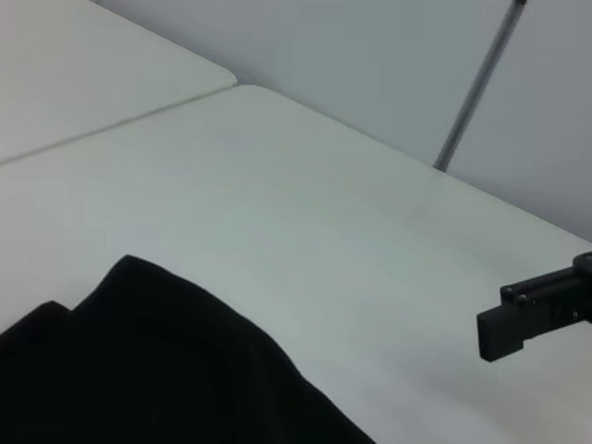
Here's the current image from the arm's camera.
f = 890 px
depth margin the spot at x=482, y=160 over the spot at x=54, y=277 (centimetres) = 36.0
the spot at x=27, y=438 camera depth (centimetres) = 33.7
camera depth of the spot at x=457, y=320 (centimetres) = 56.9
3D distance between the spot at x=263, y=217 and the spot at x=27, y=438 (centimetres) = 28.4
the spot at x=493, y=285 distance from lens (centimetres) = 63.5
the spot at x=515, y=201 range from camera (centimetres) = 80.8
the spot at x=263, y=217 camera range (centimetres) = 59.6
